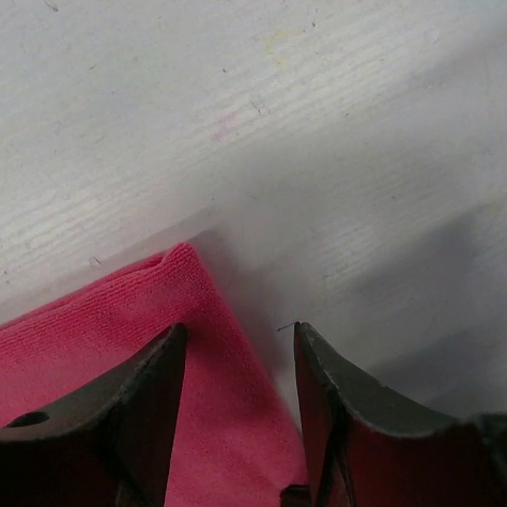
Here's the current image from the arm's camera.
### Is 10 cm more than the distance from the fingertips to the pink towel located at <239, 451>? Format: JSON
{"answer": true}

